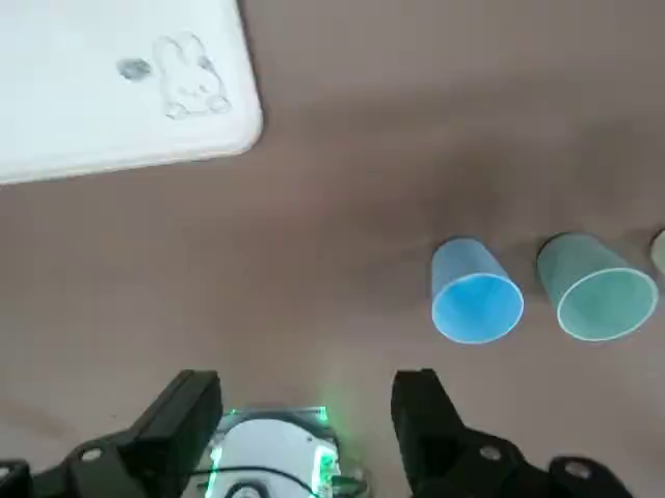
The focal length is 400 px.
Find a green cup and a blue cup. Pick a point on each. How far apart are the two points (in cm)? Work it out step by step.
Green cup: pixel (599, 288), depth ~ 37.6 cm
Blue cup: pixel (474, 293), depth ~ 40.4 cm
Gap in the image plane ~ 10.9 cm
Depth gap = 40.4 - 37.6 = 2.8 cm
Total distance = sqrt(gap in the image plane**2 + depth gap**2) = sqrt(10.9**2 + 2.8**2) = 11.3 cm
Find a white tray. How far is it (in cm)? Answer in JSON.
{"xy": [114, 89], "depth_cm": 35.0}
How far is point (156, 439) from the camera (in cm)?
9.6
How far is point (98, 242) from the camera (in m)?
0.434
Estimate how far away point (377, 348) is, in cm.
48.4
